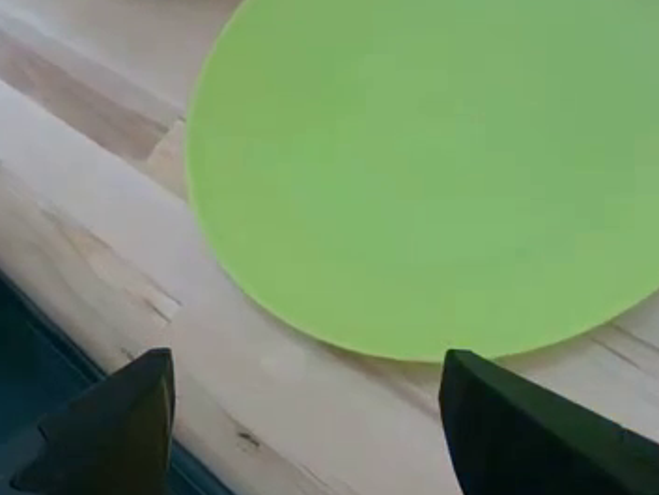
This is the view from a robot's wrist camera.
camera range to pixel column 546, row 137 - 28.4 centimetres
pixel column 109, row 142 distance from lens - 35.0 centimetres
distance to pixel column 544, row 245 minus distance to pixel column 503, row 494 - 18.0 centimetres
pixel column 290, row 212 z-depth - 29.6 centimetres
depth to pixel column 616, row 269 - 24.7 centimetres
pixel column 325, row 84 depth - 32.4 centimetres
